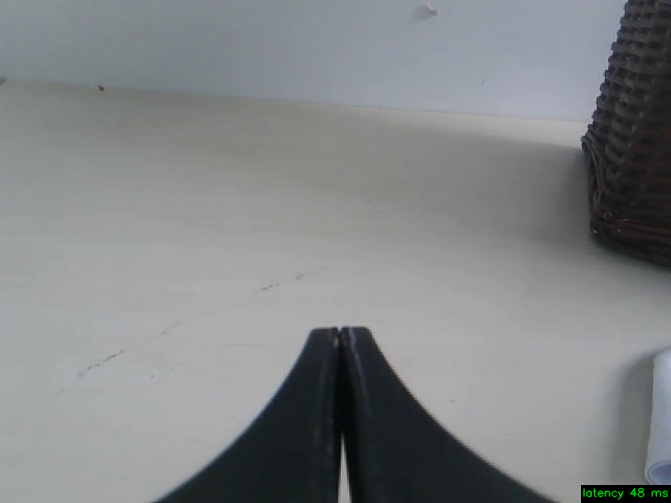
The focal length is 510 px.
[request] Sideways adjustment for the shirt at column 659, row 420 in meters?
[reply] 0.186 to the right
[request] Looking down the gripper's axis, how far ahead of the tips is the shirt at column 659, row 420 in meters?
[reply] 0.141
